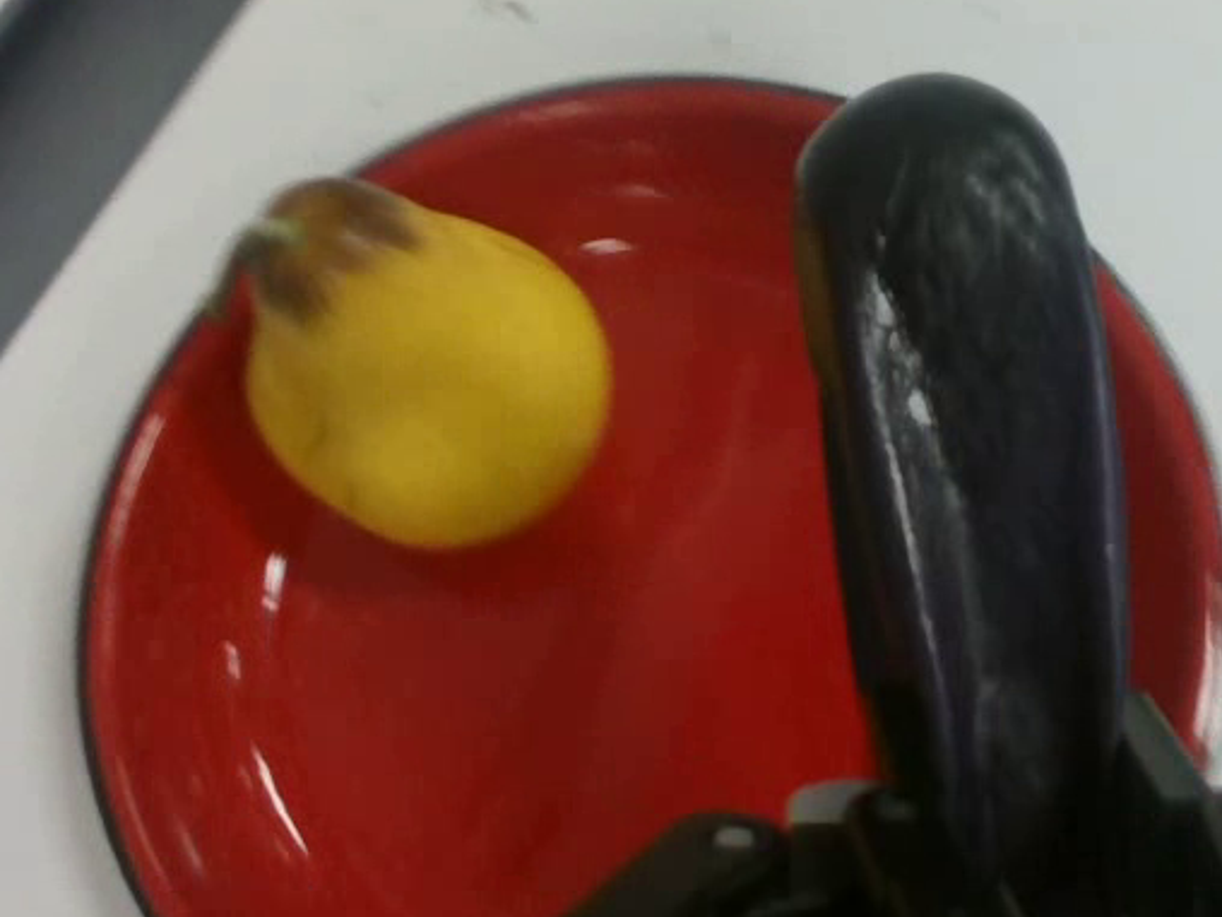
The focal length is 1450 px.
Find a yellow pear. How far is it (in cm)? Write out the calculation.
Pixel: (429, 374)
Edges: (253, 316), (598, 443)
Size in the image = sqrt((598 - 253)^2 + (443 - 316)^2) = 368 px
Physical size ≈ 7.9 cm
Distance = focal length * physical size / size in the image = 1450 * 7.9 / 368 = 31.1 cm
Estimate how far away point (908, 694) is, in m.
0.155
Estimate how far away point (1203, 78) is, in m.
0.383
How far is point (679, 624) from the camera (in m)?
0.337
